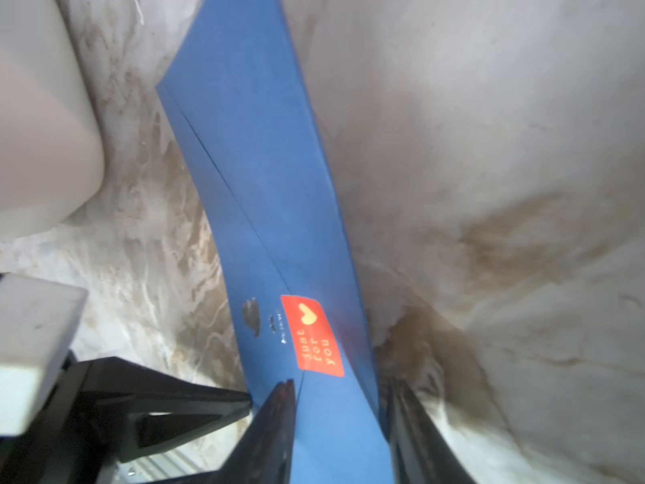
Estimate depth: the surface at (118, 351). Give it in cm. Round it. 30 cm
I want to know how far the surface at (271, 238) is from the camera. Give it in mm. 122 mm
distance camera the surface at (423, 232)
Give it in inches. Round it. 3 in
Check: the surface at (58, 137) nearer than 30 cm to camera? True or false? true
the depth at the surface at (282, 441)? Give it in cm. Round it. 8 cm
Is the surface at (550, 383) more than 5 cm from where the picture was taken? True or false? true
